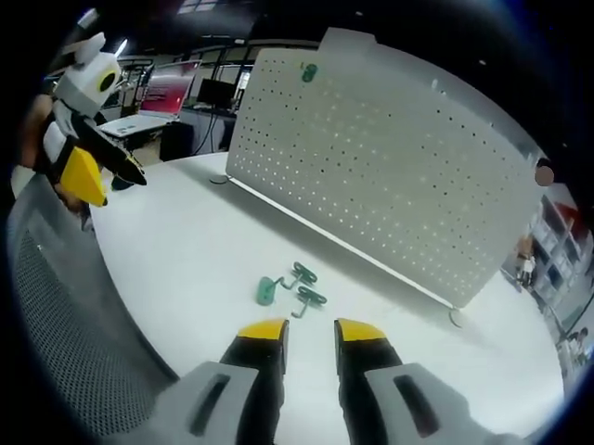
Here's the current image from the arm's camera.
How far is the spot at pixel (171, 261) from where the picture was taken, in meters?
Roughly 0.232 meters.
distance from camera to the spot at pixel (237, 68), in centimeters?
Roughly 323.2 centimeters.
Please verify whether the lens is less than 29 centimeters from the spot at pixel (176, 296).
Yes.
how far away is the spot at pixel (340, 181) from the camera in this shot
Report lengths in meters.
Roughly 0.373 meters.
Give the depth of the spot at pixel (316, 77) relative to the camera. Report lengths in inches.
Roughly 12.1 inches.
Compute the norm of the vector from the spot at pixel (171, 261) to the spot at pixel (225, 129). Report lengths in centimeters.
Roughly 226.9 centimeters.
